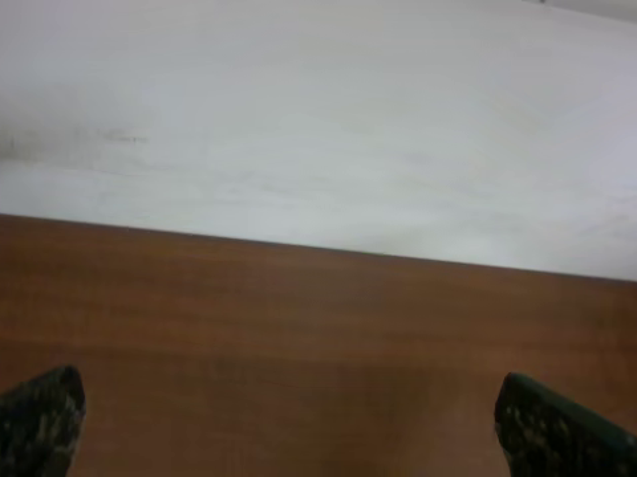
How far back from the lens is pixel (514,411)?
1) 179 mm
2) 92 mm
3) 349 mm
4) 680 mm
2
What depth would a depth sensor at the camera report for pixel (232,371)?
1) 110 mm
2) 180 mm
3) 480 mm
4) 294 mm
3
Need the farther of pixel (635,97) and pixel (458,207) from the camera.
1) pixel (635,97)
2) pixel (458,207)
2
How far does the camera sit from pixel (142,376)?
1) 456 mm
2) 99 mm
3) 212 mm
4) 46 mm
1
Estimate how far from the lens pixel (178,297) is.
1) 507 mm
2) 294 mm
1
